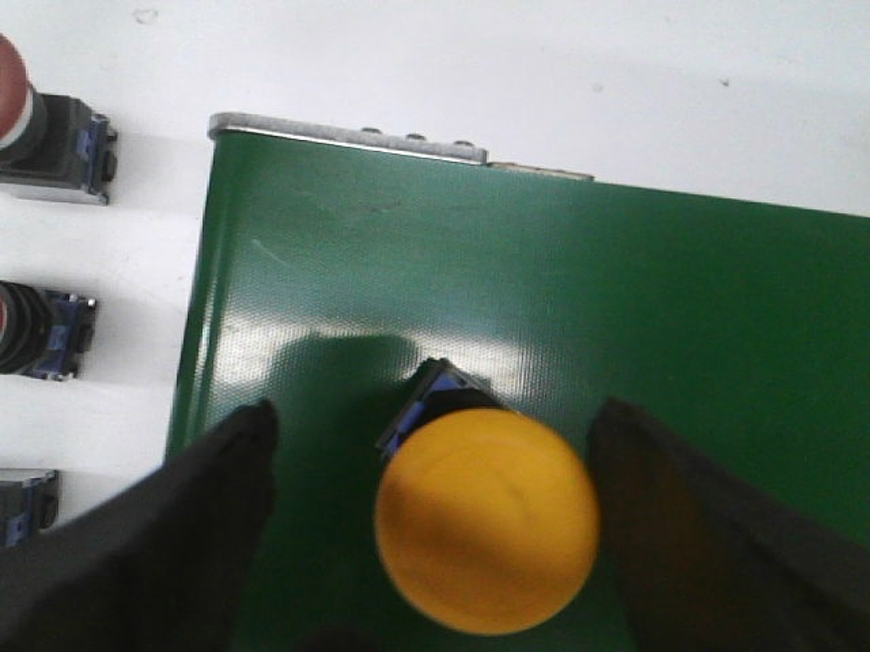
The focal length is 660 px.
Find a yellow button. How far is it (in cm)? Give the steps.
Pixel: (484, 523)
Edges: (418, 610), (539, 423)
Apparent size = √((539 - 418)² + (610 - 423)²) = 223 px
Actual size ≈ 3.7 cm
Distance from the camera = focal length × actual size / apparent size = 660 × 3.7 / 223 = 11.0 cm
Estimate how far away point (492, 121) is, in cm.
27.0
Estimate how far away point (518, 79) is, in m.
0.273
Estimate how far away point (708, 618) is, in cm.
8.5
